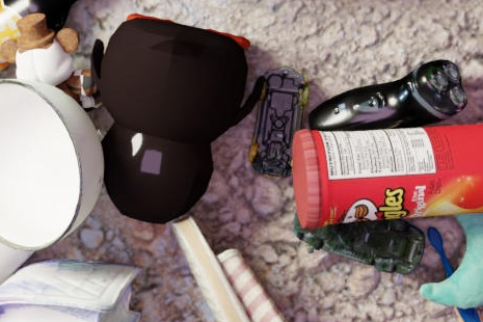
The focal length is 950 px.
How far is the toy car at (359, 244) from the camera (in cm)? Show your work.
Edge pixels: (294, 234), (425, 240)
Actual size ≈ 12.0 cm
Apparent size = √((425 - 294)² + (240 - 234)²) = 131 px
Distance = focal length · actual size / apparent size = 950 · 12.0 / 131 = 87.0 cm
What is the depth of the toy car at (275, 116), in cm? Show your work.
Edge pixels: (288, 68), (269, 177)
Actual size ≈ 10.4 cm
Apparent size = √((288 - 269)² + (177 - 68)²) = 111 px
Distance = focal length · actual size / apparent size = 950 · 10.4 / 111 = 89.0 cm
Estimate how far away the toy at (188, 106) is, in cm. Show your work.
Edge pixels: (166, 20), (166, 224)
Actual size ≈ 18.3 cm
Apparent size = 224 - 20 = 204 px
Distance = focal length · actual size / apparent size = 950 · 18.3 / 204 = 85.2 cm
